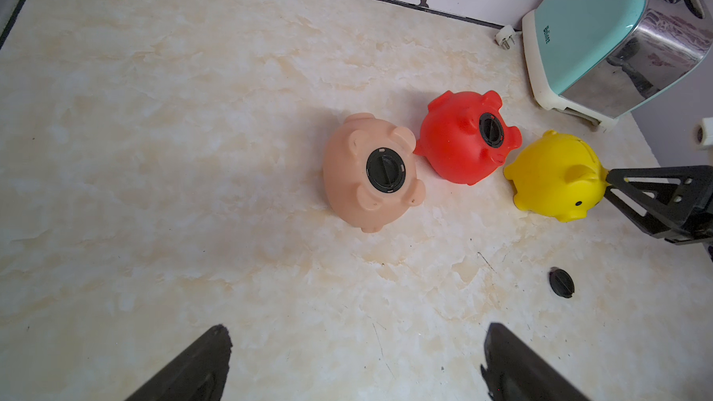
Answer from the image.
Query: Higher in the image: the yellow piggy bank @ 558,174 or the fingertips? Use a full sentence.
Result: The yellow piggy bank @ 558,174 is higher in the image.
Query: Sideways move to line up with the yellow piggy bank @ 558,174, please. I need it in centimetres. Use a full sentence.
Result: Measured sideways from the fingers, the position of the yellow piggy bank @ 558,174 is 27.1 cm right.
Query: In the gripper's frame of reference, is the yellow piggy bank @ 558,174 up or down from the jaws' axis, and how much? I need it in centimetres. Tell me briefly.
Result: The gripper should go 5.4 cm down.
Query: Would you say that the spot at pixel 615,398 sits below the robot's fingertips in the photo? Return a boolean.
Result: True.
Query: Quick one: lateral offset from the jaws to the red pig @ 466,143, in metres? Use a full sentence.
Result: The side offset from the fingertips to the red pig @ 466,143 works out to 0.133 m right.
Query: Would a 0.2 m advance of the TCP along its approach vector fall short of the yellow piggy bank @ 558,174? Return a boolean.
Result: True
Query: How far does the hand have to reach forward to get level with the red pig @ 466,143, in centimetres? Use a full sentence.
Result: Along where the gripper points, the separation between its tips and the red pig @ 466,143 is 24.6 cm.
